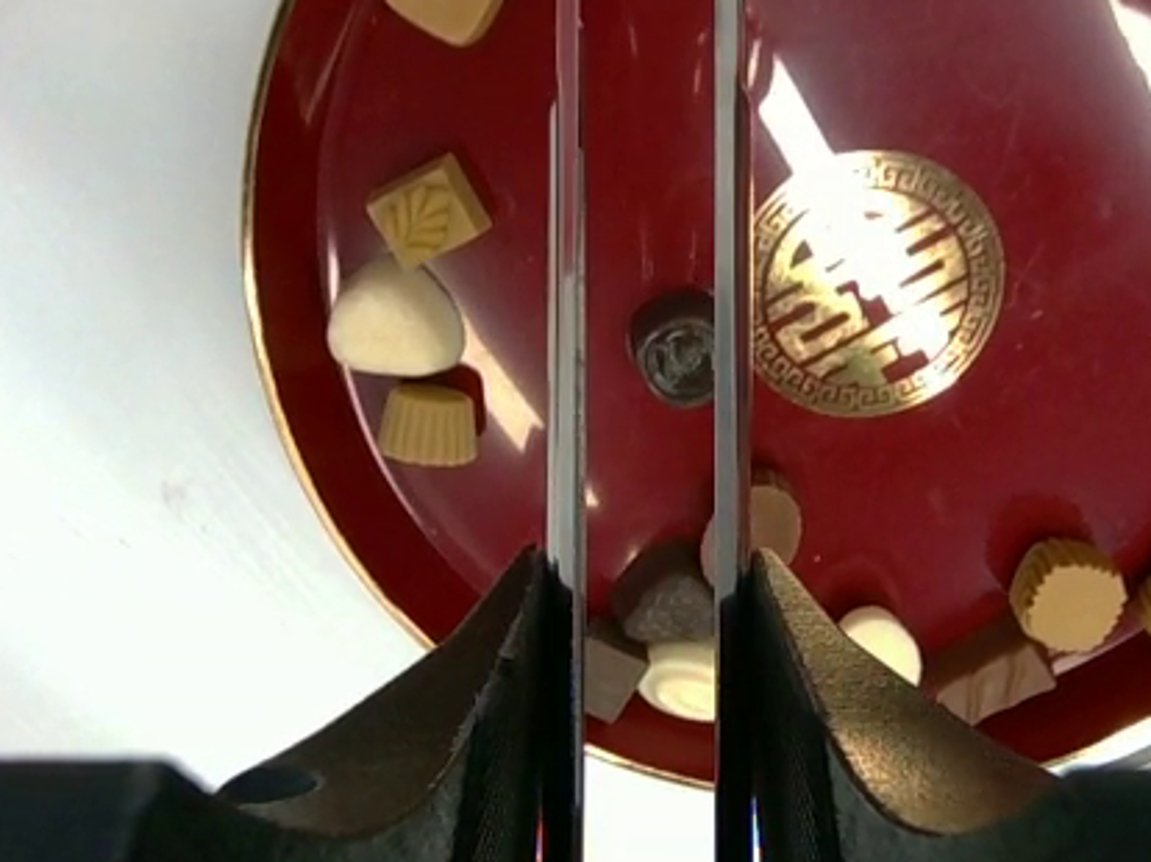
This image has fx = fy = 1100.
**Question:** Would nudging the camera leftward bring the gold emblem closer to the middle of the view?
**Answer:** no

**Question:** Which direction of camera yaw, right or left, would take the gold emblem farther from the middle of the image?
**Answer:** left

